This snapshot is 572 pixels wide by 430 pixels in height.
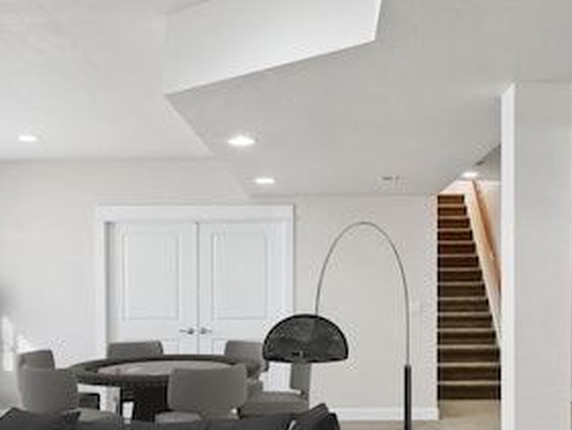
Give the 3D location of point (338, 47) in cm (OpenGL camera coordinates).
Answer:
(23, 68, -299)

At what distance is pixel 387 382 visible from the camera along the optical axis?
293 inches

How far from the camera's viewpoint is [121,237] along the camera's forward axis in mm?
7803

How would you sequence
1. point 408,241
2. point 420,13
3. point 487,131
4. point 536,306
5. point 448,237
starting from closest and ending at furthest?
1. point 420,13
2. point 536,306
3. point 487,131
4. point 408,241
5. point 448,237

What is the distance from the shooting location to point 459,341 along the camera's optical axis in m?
8.99

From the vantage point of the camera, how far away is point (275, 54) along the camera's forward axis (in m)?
3.24

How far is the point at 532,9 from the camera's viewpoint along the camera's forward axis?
8.34 feet

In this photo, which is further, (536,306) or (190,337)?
(190,337)

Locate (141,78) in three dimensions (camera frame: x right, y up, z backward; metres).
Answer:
(-0.94, 0.88, -4.80)

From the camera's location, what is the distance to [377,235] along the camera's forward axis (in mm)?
7623

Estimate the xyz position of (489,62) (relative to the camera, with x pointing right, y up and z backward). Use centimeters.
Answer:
(91, 67, -316)

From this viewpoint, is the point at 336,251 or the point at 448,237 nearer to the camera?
the point at 336,251

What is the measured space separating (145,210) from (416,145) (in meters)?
3.67

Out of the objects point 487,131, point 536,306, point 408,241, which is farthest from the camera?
point 408,241

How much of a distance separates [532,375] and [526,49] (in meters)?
1.53

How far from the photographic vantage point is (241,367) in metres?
4.86

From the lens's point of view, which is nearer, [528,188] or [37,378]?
[528,188]

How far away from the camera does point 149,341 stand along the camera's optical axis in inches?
278

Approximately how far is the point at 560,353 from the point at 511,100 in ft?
4.18

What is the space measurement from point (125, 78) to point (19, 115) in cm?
146

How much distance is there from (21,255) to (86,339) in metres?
1.16

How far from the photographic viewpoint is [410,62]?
3.16 metres

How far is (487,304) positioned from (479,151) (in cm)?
461
